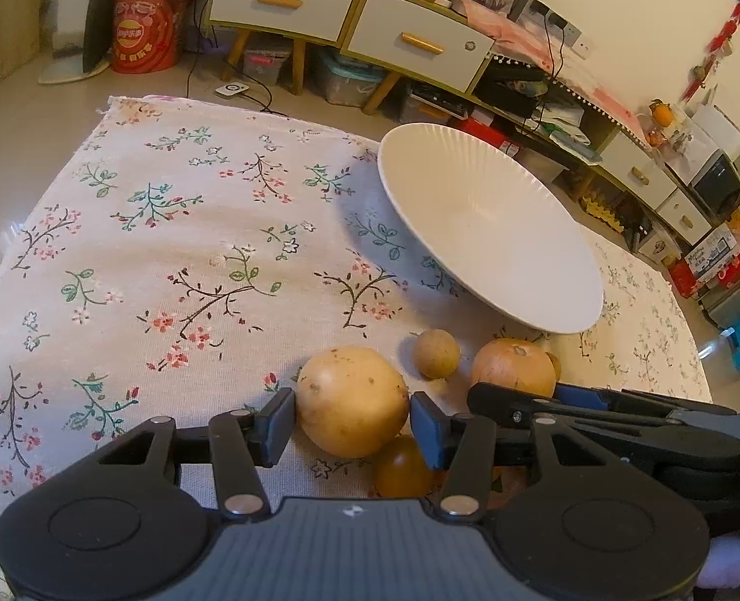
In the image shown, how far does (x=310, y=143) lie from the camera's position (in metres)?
0.278

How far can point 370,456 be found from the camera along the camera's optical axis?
16.5 centimetres

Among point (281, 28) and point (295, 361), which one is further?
point (281, 28)

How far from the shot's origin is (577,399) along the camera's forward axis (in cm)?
18.0

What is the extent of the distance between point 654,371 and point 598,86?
3.669 feet

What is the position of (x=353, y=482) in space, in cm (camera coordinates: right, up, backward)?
(-0.7, -8.4, -15.4)

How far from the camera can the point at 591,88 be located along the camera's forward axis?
88.6 centimetres

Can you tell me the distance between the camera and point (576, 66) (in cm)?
86.2

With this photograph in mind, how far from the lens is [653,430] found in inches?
3.72

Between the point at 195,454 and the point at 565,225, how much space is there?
34.0cm

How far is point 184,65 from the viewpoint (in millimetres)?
890

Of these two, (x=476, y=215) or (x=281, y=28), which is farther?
(x=281, y=28)

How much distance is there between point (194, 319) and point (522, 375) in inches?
6.77

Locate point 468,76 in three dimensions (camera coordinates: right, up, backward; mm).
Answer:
(290, 645, -881)

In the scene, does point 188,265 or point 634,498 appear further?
point 188,265

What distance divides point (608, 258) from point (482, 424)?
0.408 m

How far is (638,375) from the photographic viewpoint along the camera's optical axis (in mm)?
283

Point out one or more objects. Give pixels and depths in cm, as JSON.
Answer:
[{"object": "dark yellow small fruit", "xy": [402, 466], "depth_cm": 14.6}, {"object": "pale yellow round fruit", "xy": [351, 401], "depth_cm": 13.8}, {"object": "floral cloth", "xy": [192, 253], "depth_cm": 18.3}]
